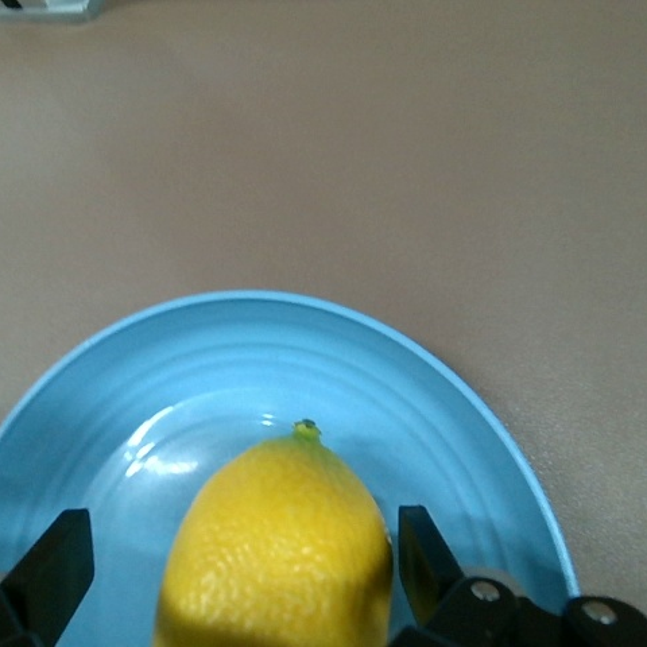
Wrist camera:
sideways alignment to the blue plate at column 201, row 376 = left 2 cm
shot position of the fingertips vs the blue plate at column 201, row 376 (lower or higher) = lower
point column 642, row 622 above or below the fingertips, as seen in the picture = below
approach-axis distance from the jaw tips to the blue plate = 3 cm
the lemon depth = 12 cm
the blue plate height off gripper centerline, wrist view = up 4 cm
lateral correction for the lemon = right 1 cm
